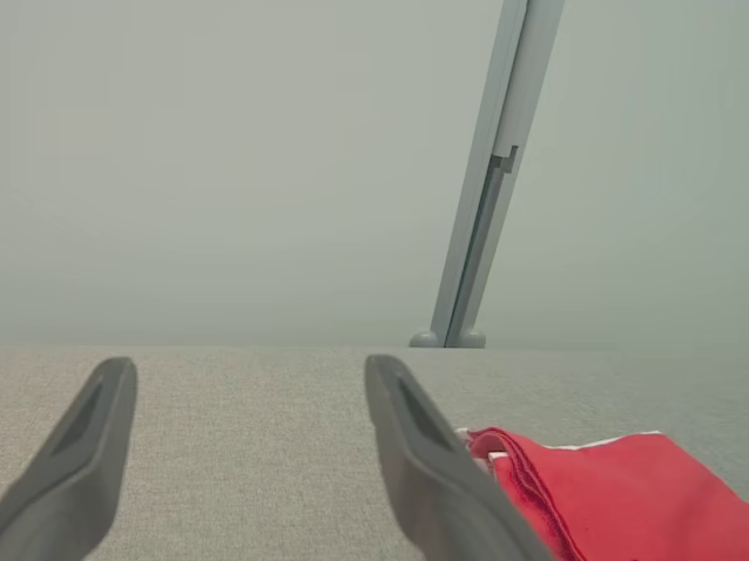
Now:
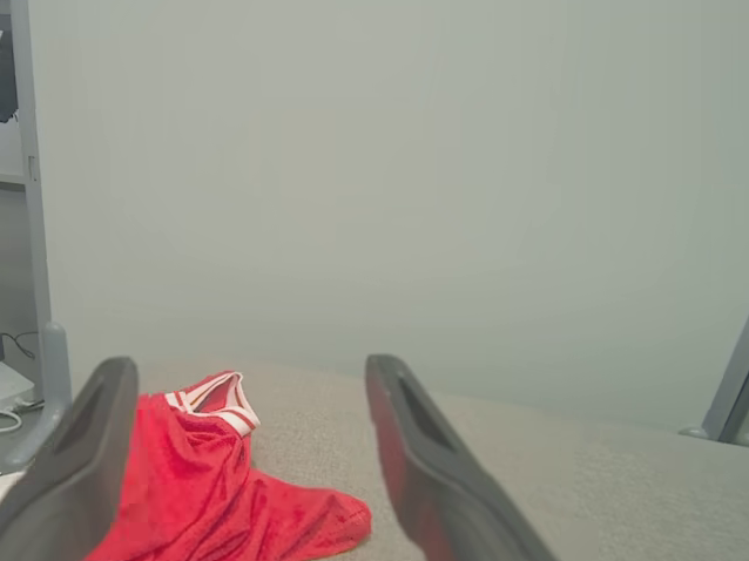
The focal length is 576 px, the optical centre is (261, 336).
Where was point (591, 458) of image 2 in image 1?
[296, 393]
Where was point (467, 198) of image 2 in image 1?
[177, 129]
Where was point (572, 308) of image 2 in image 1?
[301, 234]
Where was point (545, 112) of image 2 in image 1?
[239, 28]
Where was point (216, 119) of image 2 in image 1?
out of view
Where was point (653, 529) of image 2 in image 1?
[345, 462]
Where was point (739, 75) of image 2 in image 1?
out of view
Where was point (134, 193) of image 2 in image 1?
out of view
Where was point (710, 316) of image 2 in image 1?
[424, 226]
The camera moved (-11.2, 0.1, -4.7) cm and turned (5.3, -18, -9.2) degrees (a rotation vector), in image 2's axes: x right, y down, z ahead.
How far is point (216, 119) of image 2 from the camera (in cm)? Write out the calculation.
Same point in image 1: out of view, so can't triangulate
Depth by eye ≈ 75.1 cm
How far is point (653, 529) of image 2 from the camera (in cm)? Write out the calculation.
Same point in image 1: (345, 462)
Lens distortion: too large to triangulate
Depth by eye ≈ 36.8 cm
